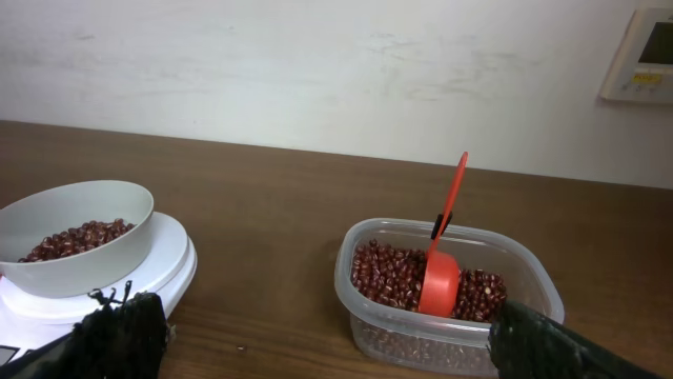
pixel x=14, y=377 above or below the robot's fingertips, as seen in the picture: Below.
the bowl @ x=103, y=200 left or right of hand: Left.
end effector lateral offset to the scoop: Right by 0.085 meters.
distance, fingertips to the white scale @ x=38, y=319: 0.283 meters.
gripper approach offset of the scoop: 0.144 meters.
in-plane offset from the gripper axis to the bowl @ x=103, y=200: Left by 0.226 meters and down by 0.077 meters.
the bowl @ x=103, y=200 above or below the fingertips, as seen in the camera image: Above.
